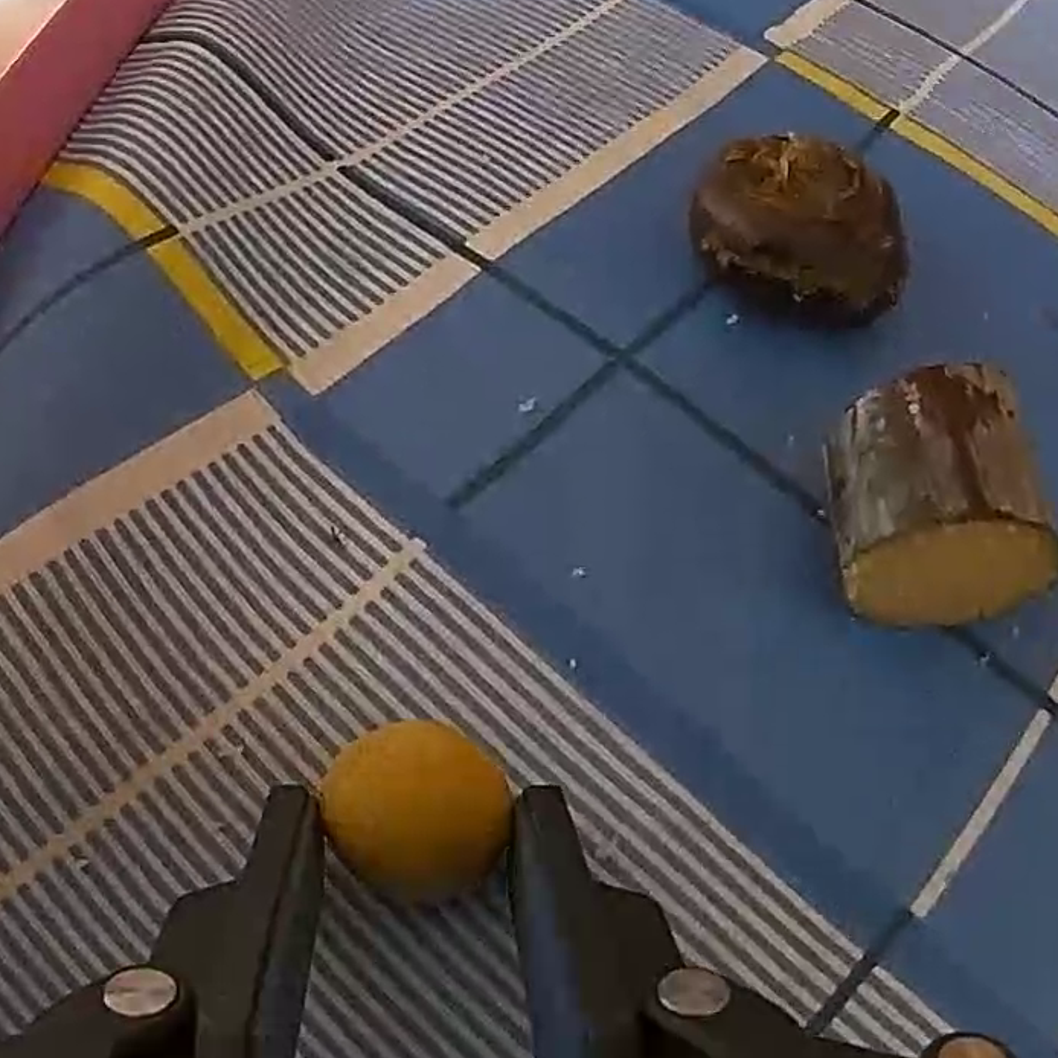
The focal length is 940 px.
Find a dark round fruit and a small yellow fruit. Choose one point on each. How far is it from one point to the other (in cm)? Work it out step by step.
Dark round fruit: at (801, 232), depth: about 14.9 cm
Small yellow fruit: at (415, 807), depth: about 11.2 cm
Gap across the image: about 11.2 cm
Depth gap = 14.9 - 11.2 = 3.7 cm
Distance = sqrt(gap across the image^2 + depth gap^2) = sqrt(11.2^2 + 3.7^2) = 11.8 cm
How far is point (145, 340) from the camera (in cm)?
15.9
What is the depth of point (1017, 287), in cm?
16.3
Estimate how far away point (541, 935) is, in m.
0.091
